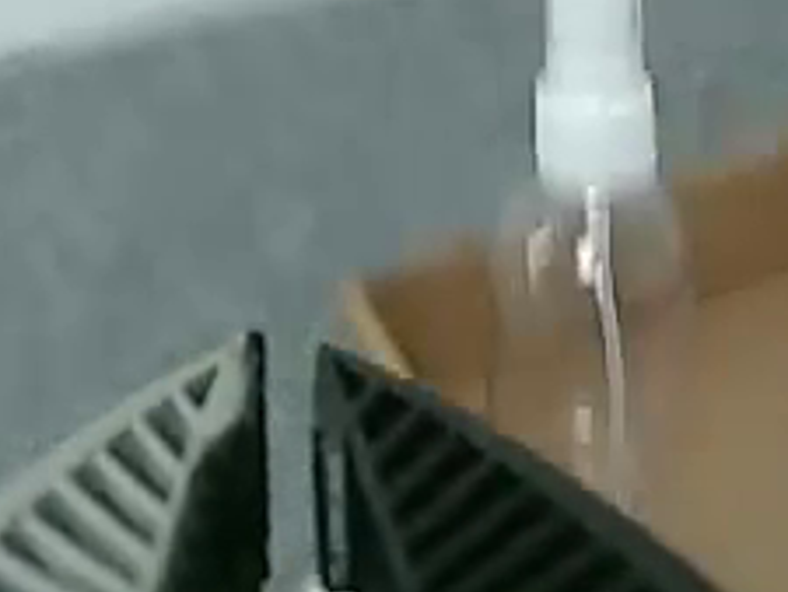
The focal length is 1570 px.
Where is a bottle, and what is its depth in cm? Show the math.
Location: (593, 274)
Edges: (499, 232), (681, 232)
Apparent span = 681 - 499 = 182 px
Actual span ≈ 4.1 cm
Depth = focal length * actual span / apparent span = 1570 * 4.1 / 182 = 35.4 cm
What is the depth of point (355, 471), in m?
0.113
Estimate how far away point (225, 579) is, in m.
0.109
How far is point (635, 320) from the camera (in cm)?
36.0
